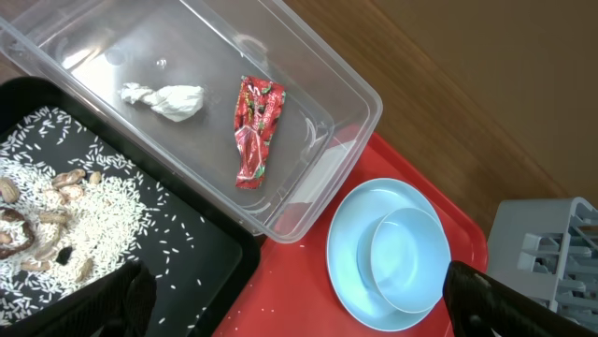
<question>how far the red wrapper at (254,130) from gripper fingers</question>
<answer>10.6 inches.</answer>
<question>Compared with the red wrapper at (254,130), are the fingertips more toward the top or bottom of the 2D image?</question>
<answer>Bottom.</answer>
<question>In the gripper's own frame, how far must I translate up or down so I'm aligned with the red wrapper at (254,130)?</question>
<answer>Down: 1.6 inches.</answer>
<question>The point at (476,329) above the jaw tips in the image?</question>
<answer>No.</answer>
